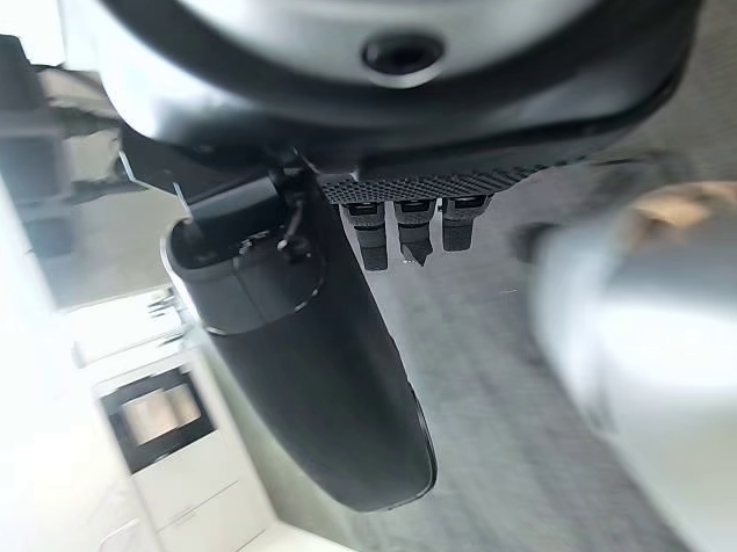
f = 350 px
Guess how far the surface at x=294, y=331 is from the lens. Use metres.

Its depth is about 0.066 m.

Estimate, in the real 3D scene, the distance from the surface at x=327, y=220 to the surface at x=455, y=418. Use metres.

Approximately 0.873 m.

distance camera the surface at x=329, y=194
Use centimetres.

8.5 cm from the camera.

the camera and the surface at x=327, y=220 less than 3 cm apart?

no

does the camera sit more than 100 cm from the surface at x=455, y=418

no

